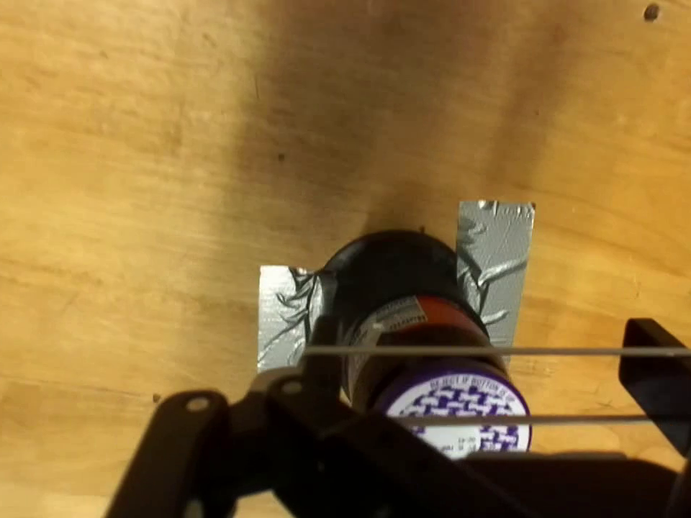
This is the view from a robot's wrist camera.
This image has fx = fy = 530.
From where the picture was taken, the spot at x=179, y=55 is about 28 centimeters away.
Relative to the camera, the spot at x=471, y=361 sits at a depth of 20 centimeters.
From the lens, the spot at x=427, y=384 is about 19 centimeters away.
The straight-line distance between the spot at x=427, y=384 and the spot at x=22, y=201 is 24 centimeters.
Taking depth into account, the spot at x=471, y=361 and the spot at x=363, y=252 are 12 centimeters apart.
The image puts the spot at x=21, y=188 at a depth of 29 centimeters.
The estimated depth of the spot at x=22, y=201 from the camera is 30 centimeters.
